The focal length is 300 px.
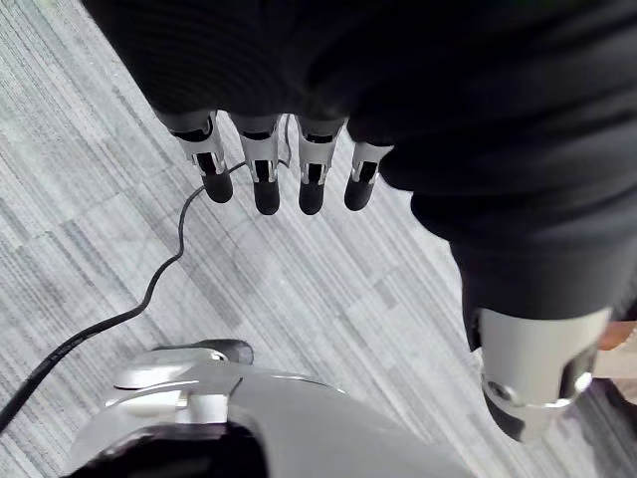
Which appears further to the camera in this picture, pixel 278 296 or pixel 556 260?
pixel 278 296

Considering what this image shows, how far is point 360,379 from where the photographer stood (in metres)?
0.658

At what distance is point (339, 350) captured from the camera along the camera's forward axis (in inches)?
25.57

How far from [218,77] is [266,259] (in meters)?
0.549

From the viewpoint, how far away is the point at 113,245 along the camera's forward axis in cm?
51.9

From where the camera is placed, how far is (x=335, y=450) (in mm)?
170

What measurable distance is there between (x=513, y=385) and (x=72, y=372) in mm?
628

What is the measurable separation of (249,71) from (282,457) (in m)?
0.182

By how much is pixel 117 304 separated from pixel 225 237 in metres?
0.208

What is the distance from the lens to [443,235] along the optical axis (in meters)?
0.069

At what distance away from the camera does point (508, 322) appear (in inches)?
2.67

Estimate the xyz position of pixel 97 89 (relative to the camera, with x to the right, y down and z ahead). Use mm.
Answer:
(-415, -287, 543)

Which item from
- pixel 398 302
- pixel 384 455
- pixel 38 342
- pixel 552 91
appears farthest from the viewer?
pixel 398 302

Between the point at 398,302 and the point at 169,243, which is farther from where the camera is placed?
the point at 398,302

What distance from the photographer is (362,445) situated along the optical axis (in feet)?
0.598

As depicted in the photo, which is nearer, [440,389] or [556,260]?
[556,260]

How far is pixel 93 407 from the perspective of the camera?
483 millimetres

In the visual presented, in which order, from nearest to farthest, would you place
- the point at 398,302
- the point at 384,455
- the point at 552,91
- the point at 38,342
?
1. the point at 552,91
2. the point at 384,455
3. the point at 38,342
4. the point at 398,302

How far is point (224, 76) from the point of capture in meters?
0.077

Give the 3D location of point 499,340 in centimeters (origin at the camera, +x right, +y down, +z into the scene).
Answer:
(4.1, 2.2, 7.2)

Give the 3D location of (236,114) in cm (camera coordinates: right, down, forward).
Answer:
(-3.0, -4.4, 10.0)

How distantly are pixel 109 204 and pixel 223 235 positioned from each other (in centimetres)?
19.3

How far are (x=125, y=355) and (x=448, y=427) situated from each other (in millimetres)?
706
